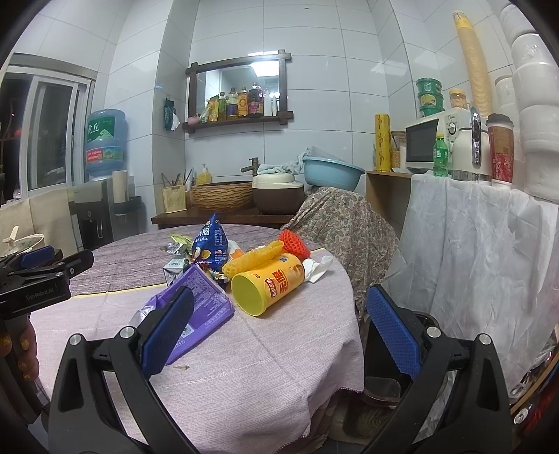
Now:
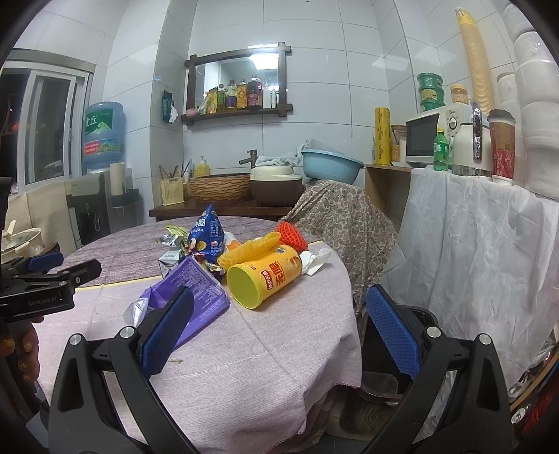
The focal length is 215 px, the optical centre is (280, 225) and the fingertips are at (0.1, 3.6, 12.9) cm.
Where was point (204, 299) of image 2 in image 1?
[209, 307]
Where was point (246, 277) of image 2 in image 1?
[251, 285]
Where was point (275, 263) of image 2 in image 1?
[279, 271]
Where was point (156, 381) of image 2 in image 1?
[163, 387]
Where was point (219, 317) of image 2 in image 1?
[224, 324]
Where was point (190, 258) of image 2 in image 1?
[195, 267]
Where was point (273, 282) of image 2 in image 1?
[277, 290]
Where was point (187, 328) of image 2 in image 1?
[193, 335]
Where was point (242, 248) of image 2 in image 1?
[246, 257]
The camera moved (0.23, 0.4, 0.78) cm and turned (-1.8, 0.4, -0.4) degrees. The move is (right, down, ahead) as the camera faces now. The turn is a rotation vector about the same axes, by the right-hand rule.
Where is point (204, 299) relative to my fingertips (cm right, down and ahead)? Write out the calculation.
Match in image 1: (209, 307)
Lens distortion: small
Without the rotation = (209, 307) rotated by (1.8, -0.4, 0.4) degrees = (208, 299)
Disparity in x = 208 - 204 = 4 px, too small to triangulate
Depth by eye ≈ 29.9 cm
Right of the camera ≈ -11.6 cm
Down from the camera ≈ 11.2 cm
Offset = (right, down, depth) - fingertips = (-11.6, 11.2, 29.9) - (0.1, 3.6, 12.9) = (-11.7, 7.6, 17.0) cm
Between the fingers? no
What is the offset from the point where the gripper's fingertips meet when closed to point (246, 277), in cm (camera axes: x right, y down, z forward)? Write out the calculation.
Match in image 1: (251, 285)
Lens distortion: small
Without the rotation = (251, 285) rotated by (1.8, -0.4, 0.4) degrees = (249, 278)
Disparity in x = 249 - 246 = 3 px, too small to triangulate
Depth by eye ≈ 29.2 cm
Right of the camera ≈ -4.7 cm
Down from the camera ≈ 7.3 cm
Offset = (right, down, depth) - fingertips = (-4.7, 7.3, 29.2) - (0.1, 3.6, 12.9) = (-4.8, 3.7, 16.3) cm
Between the fingers? no
